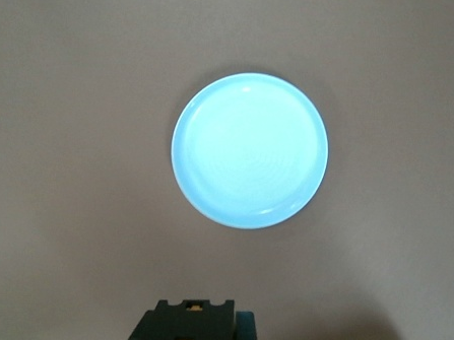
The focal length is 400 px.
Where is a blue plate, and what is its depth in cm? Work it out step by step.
Pixel: (251, 145)
Opposite edges: (172, 150), (327, 150)
Apparent size = 327 - 172 = 155 px
Real size ≈ 18.6 cm
Depth = focal length · real size / apparent size = 400 · 18.6 / 155 = 48.0 cm
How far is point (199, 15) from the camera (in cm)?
44.9
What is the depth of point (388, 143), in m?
0.477
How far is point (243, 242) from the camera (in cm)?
52.1
